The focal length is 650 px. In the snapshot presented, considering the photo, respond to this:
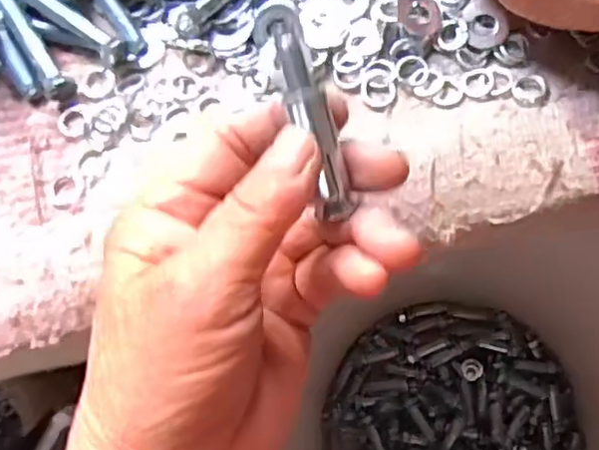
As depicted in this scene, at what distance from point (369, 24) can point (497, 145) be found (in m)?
0.08

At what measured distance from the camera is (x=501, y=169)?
0.818ft

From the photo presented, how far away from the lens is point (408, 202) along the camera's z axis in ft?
0.82

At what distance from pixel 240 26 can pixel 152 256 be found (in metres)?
0.14

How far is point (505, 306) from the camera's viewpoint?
0.69 m

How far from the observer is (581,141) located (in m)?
0.25

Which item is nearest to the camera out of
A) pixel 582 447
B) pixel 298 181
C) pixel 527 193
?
pixel 298 181

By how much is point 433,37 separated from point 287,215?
13.6 cm

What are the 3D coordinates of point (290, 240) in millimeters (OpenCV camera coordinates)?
(-2, 5, 211)

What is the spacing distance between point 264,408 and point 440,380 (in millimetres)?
539

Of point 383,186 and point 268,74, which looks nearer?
point 383,186

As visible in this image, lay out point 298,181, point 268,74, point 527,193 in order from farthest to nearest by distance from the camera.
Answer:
point 268,74
point 527,193
point 298,181

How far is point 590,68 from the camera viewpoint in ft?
0.86

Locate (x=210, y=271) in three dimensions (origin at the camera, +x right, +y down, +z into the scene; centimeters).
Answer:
(-2.2, 1.2, 17.1)

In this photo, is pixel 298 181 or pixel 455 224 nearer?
pixel 298 181

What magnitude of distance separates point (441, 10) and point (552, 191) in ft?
0.31

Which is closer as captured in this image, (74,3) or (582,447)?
(74,3)

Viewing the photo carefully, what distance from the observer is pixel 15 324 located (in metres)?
0.26

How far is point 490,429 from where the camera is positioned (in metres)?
0.64

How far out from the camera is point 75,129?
28.5cm

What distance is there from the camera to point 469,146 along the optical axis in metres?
0.25

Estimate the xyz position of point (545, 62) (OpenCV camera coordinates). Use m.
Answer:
(0.106, -0.070, 0.267)

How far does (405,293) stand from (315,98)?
561 mm
